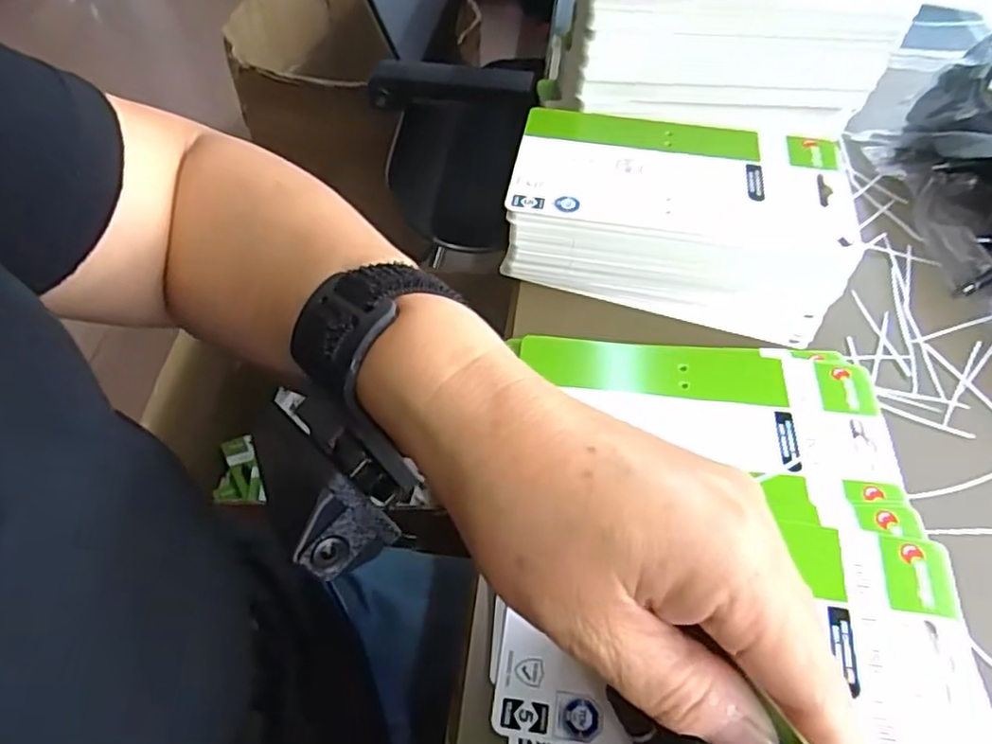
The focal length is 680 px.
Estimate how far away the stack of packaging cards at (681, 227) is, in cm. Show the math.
Edge pixels: (504, 198), (862, 250)
Actual size: about 21.1 cm
Size in the image = sqrt((862 - 504)^2 + (250 - 198)^2) = 362 px
Depth = focal length * actual size / size in the image = 680 * 21.1 / 362 = 39.6 cm
